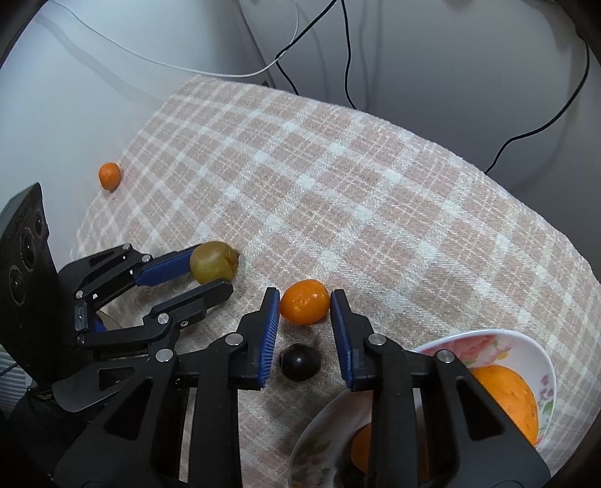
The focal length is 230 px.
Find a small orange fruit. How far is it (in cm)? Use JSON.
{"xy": [305, 302], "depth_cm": 12.0}
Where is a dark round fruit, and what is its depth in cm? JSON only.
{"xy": [299, 361], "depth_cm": 11.2}
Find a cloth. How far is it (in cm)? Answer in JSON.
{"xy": [339, 197], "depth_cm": 15.8}
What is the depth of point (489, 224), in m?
0.126
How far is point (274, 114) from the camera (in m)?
0.197
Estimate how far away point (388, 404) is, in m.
0.048
